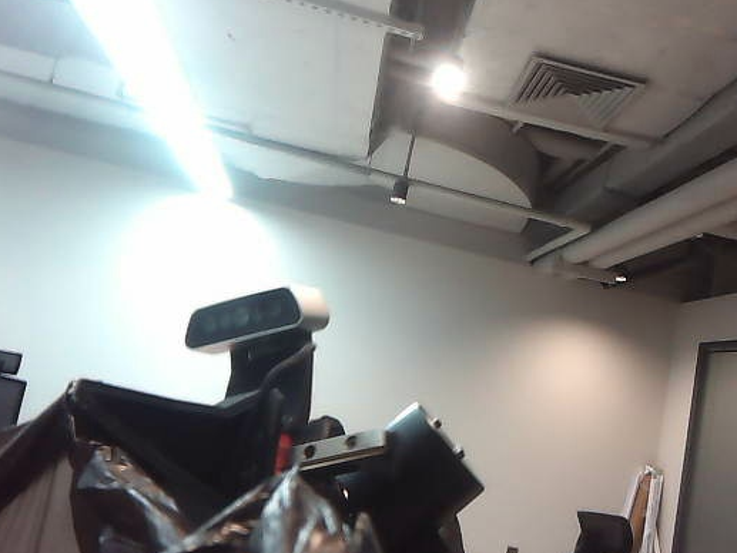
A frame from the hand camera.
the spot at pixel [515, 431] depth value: 4696 millimetres
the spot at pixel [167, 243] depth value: 4632 millimetres
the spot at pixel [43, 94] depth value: 4368 millimetres
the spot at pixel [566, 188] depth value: 4568 millimetres
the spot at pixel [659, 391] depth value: 4981 millimetres
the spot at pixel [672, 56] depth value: 2860 millimetres
